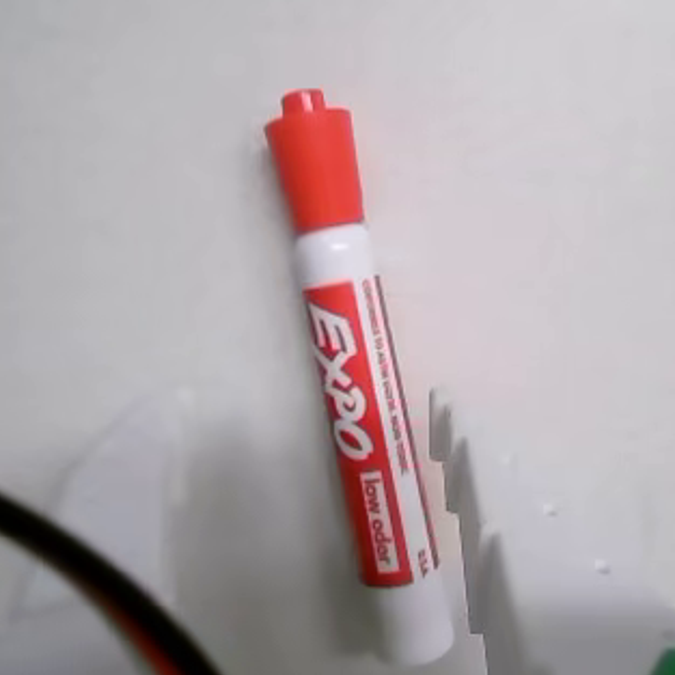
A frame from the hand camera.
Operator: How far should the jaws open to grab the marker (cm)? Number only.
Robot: 1.6
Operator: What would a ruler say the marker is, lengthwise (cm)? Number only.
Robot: 12.0
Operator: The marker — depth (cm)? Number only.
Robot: 14.8
